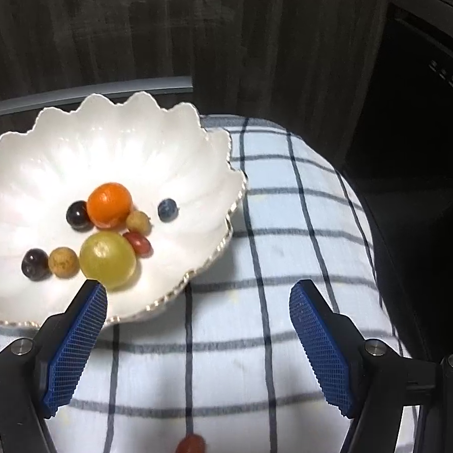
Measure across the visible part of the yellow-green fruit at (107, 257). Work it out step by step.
Physical size: about 4.7 cm
Edges: (82, 244), (133, 272)
Apparent size = sqrt((133 - 82)^2 + (272 - 244)^2) = 58 px
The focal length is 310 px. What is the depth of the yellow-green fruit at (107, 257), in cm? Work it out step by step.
Depth = focal length * physical size / apparent size = 310 * 4.7 / 58 = 25.1 cm
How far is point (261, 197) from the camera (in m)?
0.324
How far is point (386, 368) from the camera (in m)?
0.061
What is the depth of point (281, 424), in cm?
17.5
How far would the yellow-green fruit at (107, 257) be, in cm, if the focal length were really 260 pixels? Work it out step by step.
Depth = focal length * physical size / apparent size = 260 * 4.7 / 58 = 21.1 cm
